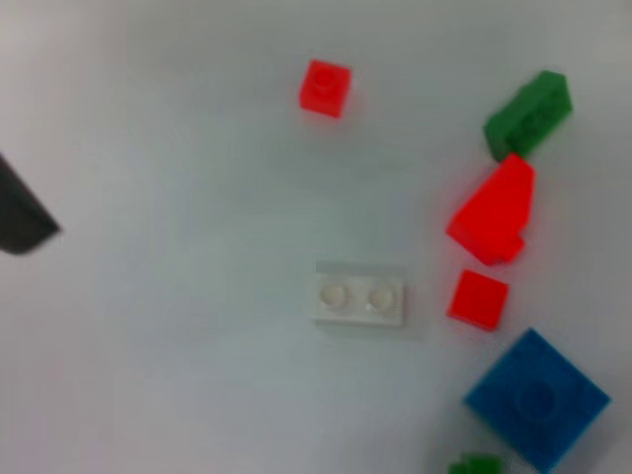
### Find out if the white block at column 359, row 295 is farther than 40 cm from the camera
No

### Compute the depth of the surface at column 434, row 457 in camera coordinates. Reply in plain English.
19.3 cm from the camera.

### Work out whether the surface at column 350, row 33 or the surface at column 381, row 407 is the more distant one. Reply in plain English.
Probably the surface at column 350, row 33.

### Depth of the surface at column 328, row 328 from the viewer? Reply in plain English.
Depth: 20.5 cm.

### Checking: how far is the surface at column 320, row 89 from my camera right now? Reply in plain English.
Roughly 21.7 cm from the viewpoint.

